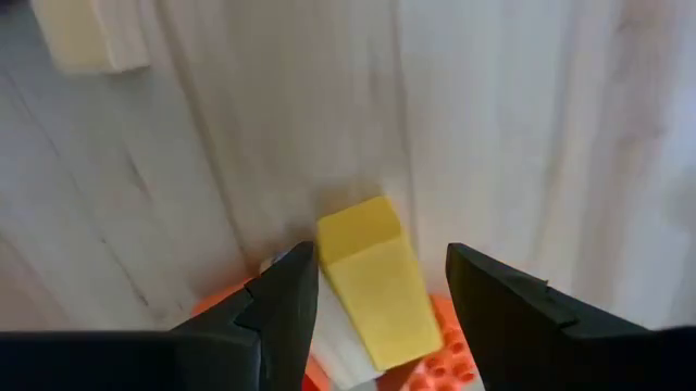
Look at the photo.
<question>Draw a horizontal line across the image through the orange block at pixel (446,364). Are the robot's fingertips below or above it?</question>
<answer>above</answer>
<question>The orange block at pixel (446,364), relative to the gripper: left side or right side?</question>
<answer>right</answer>
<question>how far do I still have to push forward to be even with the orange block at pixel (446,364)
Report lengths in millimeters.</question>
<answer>32 millimeters</answer>
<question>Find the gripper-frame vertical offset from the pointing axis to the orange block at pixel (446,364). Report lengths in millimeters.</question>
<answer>down 77 millimeters</answer>
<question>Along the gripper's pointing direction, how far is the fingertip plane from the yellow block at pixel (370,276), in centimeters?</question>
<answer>1 centimeter</answer>
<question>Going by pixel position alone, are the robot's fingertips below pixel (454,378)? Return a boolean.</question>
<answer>false</answer>
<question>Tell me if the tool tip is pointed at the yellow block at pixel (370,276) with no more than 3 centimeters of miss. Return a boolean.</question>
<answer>true</answer>
